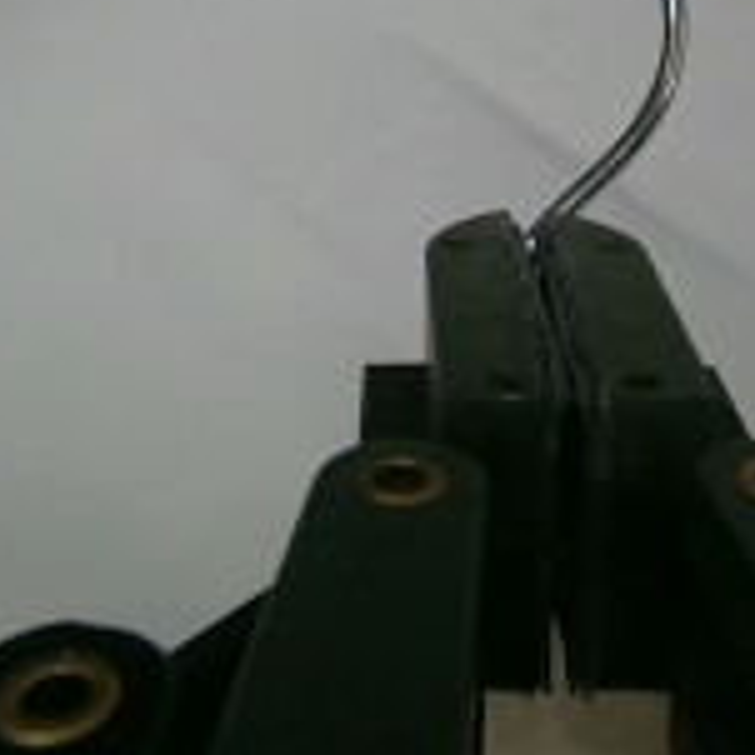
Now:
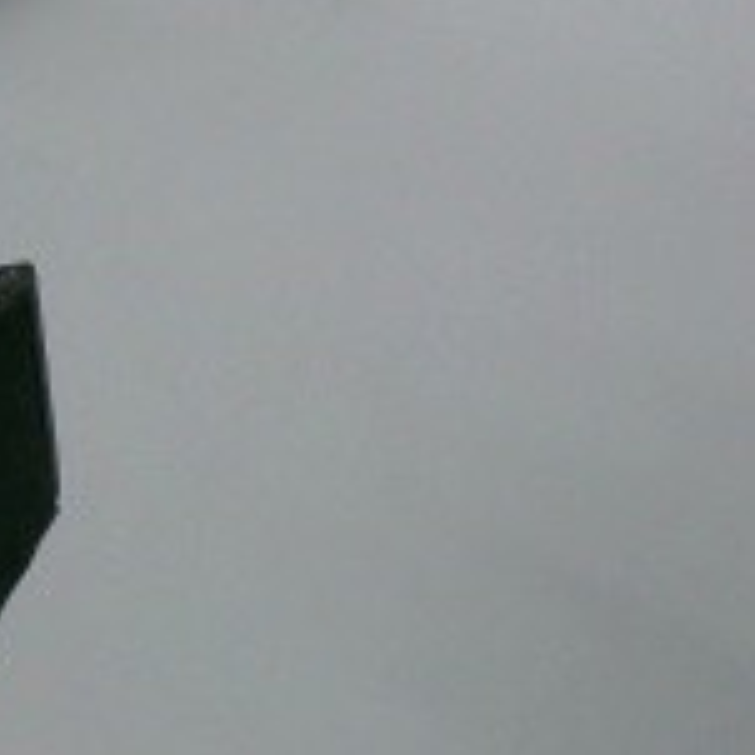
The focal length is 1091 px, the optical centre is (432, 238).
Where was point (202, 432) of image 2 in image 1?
out of view
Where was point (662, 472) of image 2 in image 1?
out of view
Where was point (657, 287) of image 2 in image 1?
out of view
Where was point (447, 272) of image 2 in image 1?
out of view
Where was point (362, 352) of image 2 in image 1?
out of view
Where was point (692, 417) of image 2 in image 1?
out of view
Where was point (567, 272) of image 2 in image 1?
out of view
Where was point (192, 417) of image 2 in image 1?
out of view
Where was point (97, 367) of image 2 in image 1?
out of view
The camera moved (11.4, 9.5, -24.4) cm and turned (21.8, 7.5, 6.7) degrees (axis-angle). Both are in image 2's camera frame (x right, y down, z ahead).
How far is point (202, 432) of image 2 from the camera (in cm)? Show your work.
In image 1: out of view, so can't triangulate
Depth by eye: about 27.5 cm
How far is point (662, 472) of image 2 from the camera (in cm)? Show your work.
In image 1: out of view, so can't triangulate
Depth by eye: about 24.9 cm
